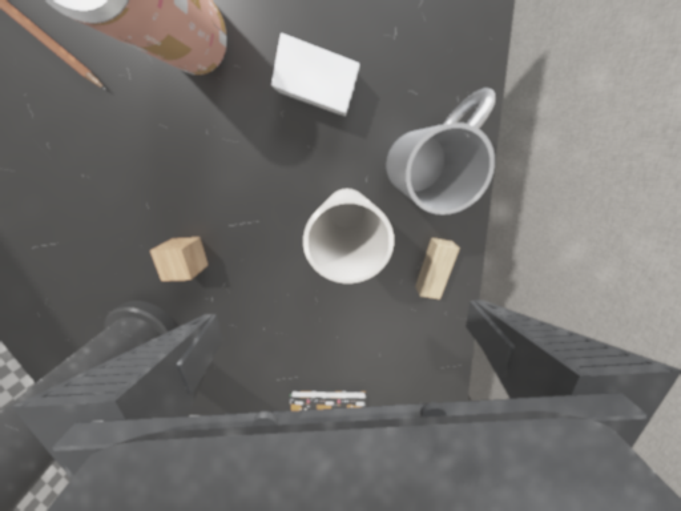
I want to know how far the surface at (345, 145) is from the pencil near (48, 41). 29.3 cm
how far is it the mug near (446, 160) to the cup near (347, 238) The distance is about 13.5 cm.
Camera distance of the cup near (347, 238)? Estimated at 28.3 cm.
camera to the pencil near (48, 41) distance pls It's 23.7 cm away.
